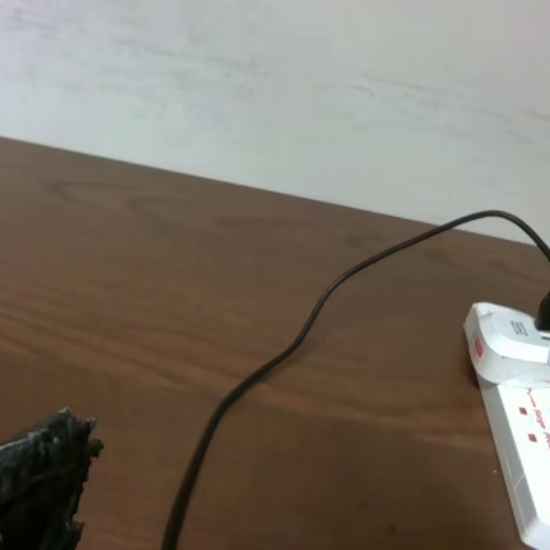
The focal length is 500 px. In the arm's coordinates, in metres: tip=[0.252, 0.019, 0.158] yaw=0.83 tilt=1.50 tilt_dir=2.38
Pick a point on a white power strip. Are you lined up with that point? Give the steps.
White power strip: at (524, 358)
Where the gripper would land if it went straight down: below the image
Error right in the image ≈ 0.153 m
Error up in the image ≈ 0.193 m
Image right, in the arm's axes = (cos(yaw), sin(yaw)) = (cos(0.83), sin(0.83)) = (0.675, 0.738)
Image up, in the arm's axes = (-sin(yaw), cos(yaw)) = (-0.738, 0.675)
Move = error right × image right + error up × image up = 0.153 × (0.675, 0.738) + 0.193 × (-0.738, 0.675) = (-0.039, 0.243) m
New position = tip + move = (0.252, 0.019) + (-0.039, 0.243) = (0.213, 0.262) m
Distance to move = √((-0.039)² + 0.243²) = 0.246 m
Lined up (within 0.02 m)? 0.246 ≥ 0.02, so no
